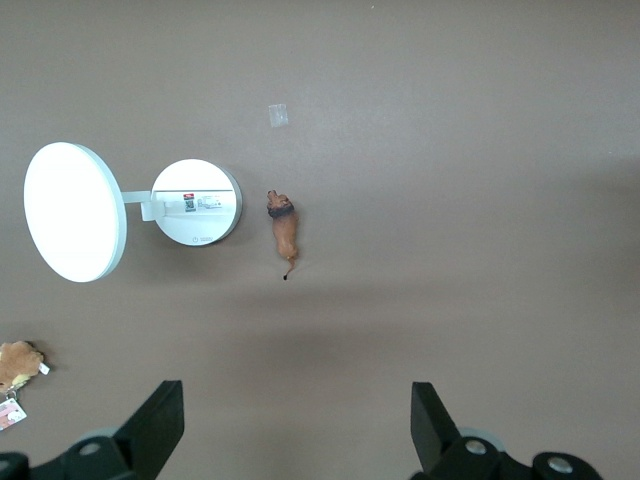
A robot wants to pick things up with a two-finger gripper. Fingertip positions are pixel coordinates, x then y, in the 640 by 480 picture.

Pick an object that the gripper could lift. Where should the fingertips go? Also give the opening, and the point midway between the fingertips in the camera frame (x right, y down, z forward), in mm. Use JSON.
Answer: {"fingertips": [[261, 234], [307, 204]], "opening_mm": 72, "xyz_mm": [-51, -33, 513]}

